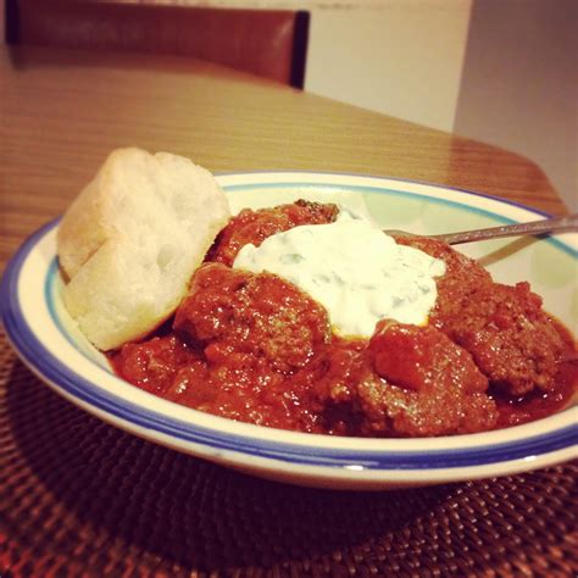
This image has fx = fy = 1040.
range to the meatball at pixel (403, 387): 33 centimetres
the white sour cream dollop at pixel (350, 273) real-world length: 7 centimetres
estimated 3D distance, the meatball at pixel (403, 387) to the bread roll at pixel (135, 242): 11 centimetres
the meatball at pixel (403, 387) size along longest axis: 6 centimetres
